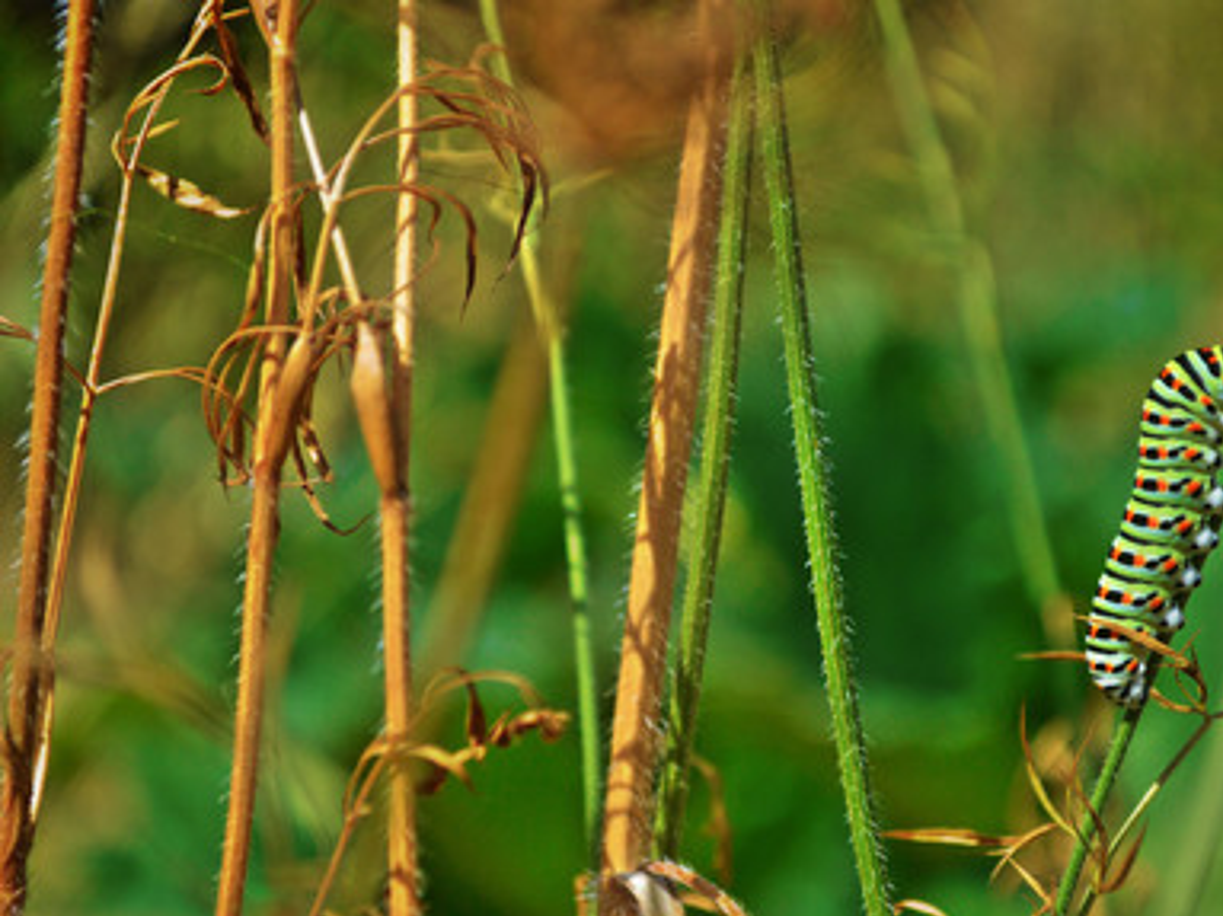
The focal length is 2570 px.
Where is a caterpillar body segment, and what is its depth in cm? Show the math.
Location: (1170, 509)
Endpoints: (1109, 697), (1221, 346)
Span in pixels = √((1221 - 1109)² + (697 - 346)²) = 368 px
Actual span ≈ 3.8 cm
Distance = focal length × actual span / span in pixels = 2570 × 3.8 / 368 = 26.5 cm
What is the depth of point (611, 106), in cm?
27.8
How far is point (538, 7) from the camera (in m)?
0.282
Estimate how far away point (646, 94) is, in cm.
27.1
